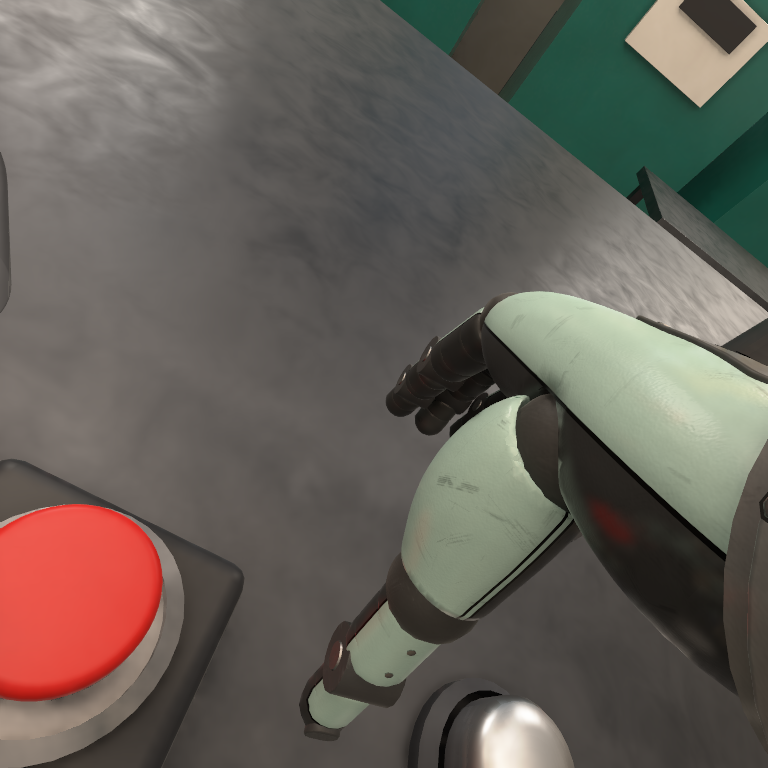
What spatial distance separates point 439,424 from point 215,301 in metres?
0.23

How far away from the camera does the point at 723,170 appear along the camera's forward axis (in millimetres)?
3145

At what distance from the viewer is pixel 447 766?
0.25 m

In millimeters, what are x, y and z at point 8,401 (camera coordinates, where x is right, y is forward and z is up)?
(-198, 259, -9)

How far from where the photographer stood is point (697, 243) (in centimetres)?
212.1

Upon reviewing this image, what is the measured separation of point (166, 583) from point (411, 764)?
0.17 m

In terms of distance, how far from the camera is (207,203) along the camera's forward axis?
0.42 meters

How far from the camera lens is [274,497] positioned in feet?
1.00

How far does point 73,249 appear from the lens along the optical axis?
1.081 feet

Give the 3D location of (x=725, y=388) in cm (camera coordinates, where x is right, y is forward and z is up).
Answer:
(4.6, 6.6, -0.1)

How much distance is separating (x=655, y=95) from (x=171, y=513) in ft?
11.07

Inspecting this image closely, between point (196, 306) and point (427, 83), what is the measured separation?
0.76 metres

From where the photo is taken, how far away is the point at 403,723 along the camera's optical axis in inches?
10.69

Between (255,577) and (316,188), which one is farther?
(316,188)

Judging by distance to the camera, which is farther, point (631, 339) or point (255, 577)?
point (255, 577)

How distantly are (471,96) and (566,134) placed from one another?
236.1 cm

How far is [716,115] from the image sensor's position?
106.71 inches

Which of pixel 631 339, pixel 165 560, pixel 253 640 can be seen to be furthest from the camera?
pixel 253 640

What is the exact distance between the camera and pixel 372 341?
16.98 inches

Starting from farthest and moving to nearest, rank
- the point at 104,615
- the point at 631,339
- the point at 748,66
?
the point at 748,66 > the point at 104,615 > the point at 631,339

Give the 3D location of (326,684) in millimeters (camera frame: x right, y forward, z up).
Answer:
(-15, 125, -76)

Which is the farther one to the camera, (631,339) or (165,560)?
(165,560)

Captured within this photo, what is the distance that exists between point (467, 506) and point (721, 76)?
344.6 centimetres
